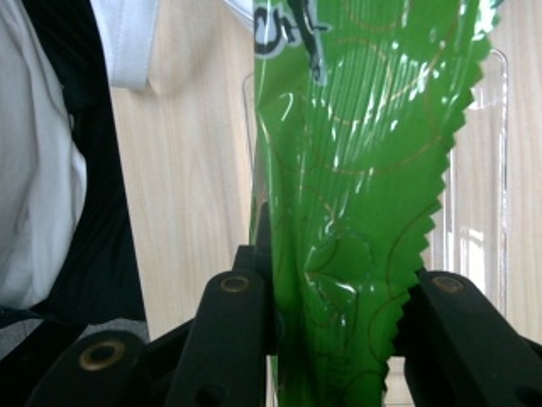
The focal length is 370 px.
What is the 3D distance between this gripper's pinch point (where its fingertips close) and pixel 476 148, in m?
0.23

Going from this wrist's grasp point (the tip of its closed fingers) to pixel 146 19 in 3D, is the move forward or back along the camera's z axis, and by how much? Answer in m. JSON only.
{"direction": "forward", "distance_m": 0.130}

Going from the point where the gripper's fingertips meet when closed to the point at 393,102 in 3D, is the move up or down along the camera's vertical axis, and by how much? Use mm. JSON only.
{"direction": "up", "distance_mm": 25}

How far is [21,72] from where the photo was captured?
0.32 meters

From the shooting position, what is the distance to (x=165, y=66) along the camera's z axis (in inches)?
11.98

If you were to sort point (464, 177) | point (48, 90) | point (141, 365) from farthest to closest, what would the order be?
point (48, 90), point (464, 177), point (141, 365)

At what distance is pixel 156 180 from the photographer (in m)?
0.32

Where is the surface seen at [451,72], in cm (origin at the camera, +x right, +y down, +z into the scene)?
(2.8, -2.0, 5.5)

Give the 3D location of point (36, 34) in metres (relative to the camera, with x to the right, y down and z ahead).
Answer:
(-0.214, -0.154, 0.345)

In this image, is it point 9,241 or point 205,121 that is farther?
point 9,241

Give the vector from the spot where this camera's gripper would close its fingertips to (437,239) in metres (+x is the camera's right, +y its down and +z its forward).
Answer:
(0.123, 0.022, 0.185)

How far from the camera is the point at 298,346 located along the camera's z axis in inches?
2.90

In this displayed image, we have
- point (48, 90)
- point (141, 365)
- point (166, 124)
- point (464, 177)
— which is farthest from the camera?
point (48, 90)

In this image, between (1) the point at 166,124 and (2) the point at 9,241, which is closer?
(1) the point at 166,124

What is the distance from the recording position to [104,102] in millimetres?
353

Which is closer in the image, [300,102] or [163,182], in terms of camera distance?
[300,102]

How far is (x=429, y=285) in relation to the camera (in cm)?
7.1

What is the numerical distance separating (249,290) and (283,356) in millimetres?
16

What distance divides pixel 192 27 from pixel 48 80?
0.485 ft

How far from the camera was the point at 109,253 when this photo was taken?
40.4 cm

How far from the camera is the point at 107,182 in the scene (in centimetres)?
39.3

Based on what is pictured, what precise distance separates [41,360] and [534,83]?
622 mm

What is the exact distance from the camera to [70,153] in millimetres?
354

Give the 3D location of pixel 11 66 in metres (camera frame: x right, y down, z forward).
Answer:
(-0.212, -0.111, 0.308)

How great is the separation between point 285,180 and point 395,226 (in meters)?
0.02

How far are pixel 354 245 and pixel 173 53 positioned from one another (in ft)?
0.94

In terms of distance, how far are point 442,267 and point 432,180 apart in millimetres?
274
